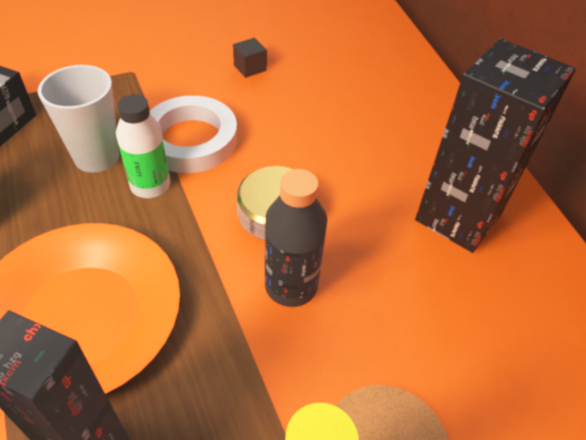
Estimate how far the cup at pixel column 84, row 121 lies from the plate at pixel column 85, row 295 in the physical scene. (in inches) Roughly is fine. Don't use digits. seven inches
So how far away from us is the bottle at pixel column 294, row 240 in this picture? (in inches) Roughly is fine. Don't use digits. eighteen inches
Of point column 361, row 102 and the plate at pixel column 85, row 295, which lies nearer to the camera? the plate at pixel column 85, row 295
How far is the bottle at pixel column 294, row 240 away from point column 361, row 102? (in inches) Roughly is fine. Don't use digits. fourteen inches
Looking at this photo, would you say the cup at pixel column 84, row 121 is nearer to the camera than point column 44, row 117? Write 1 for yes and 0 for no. 1
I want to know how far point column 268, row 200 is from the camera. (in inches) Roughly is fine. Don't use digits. twenty-three inches
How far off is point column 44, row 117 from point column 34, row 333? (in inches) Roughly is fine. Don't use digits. nineteen inches
